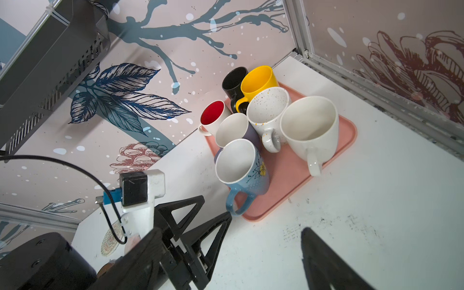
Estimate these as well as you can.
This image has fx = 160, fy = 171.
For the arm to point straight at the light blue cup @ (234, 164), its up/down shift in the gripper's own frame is 3.8 inches down.
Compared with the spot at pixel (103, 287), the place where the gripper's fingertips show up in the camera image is higher.
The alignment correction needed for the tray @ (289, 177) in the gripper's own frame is 4.6 inches right and 4.6 inches down.
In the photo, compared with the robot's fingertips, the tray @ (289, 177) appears higher.
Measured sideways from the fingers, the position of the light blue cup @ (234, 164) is 0.4 inches right.
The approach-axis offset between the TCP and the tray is 7.7 inches.
